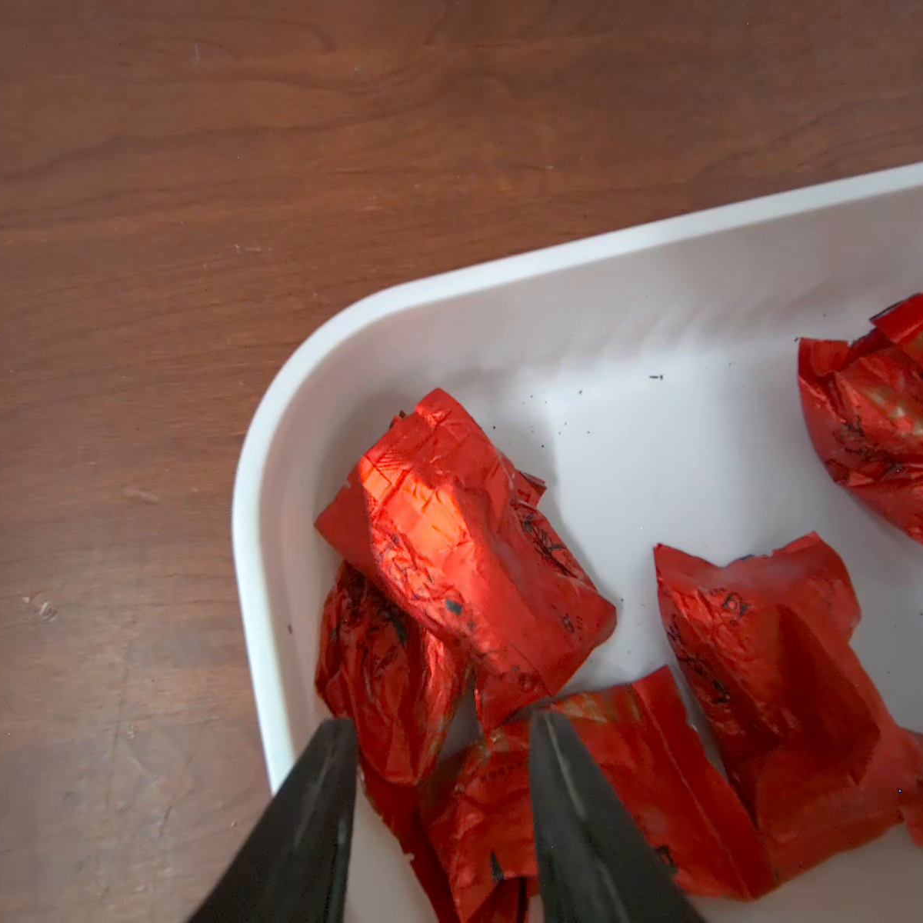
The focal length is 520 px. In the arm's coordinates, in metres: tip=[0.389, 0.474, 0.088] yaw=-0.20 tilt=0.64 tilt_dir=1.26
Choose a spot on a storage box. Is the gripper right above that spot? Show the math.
Storage box: pixel (612, 320)
Going straight down, the gripper lands at: (442, 695)
Offset right in the picture ≈ 0.052 m
Offset up in the picture ≈ 0.100 m
Picture right, in the arm's axes = (cos(yaw), sin(yaw)) = (cos(-0.20), sin(-0.20)) = (0.980, -0.199)
Picture up, in the arm's axes = (-sin(yaw), cos(yaw)) = (0.199, 0.980)
Move = offset right × picture right + offset up × picture up = 0.052 × (0.980, -0.199) + 0.100 × (0.199, 0.980) = (0.071, 0.088) m
New position = tip + move = (0.389, 0.474) + (0.071, 0.088) = (0.460, 0.562) m
Distance to move = √(0.071² + 0.088²) = 0.113 m
Lined up (within 0.02 m)? 0.113 ≥ 0.02, so no
